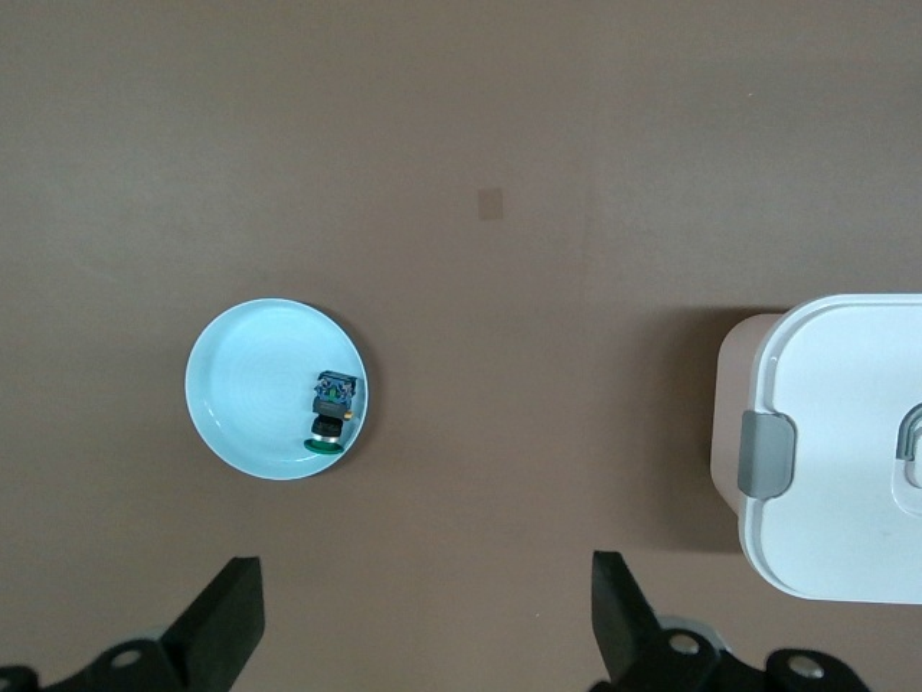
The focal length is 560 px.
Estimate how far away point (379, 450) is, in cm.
57.8
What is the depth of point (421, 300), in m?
0.56
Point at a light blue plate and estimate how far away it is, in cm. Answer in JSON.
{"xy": [260, 384], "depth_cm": 57.2}
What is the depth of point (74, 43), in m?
0.53
